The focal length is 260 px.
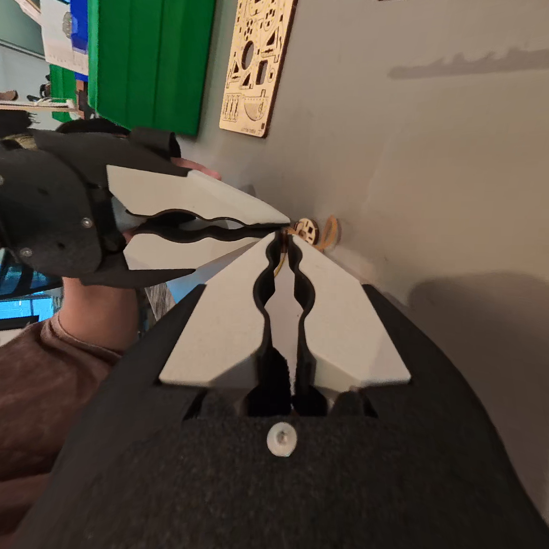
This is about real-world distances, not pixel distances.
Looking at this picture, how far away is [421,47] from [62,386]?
0.428 meters

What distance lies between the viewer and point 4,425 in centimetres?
28.1

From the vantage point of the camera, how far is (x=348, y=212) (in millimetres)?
141

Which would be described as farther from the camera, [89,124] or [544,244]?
[89,124]

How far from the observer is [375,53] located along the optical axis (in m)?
0.122

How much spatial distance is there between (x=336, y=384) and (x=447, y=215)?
0.084 meters

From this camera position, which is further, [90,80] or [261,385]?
[90,80]

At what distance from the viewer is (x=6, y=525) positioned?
0.258 m

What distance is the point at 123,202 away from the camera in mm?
145

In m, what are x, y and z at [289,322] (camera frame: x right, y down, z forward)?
(0.012, 0.035, 0.188)

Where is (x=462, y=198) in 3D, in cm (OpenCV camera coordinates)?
(7.5, -3.0, 9.7)

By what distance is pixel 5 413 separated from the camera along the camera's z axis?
0.284 meters

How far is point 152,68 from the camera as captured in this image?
0.852 feet

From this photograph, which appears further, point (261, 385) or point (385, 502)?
point (261, 385)

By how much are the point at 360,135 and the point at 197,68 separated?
253 mm

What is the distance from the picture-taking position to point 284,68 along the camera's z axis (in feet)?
0.590

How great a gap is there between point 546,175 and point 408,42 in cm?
8.4

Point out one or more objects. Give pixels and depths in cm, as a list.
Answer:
- green panel [153, 39]: 24.8 cm
- brown sleeve [37, 387]: 30.1 cm
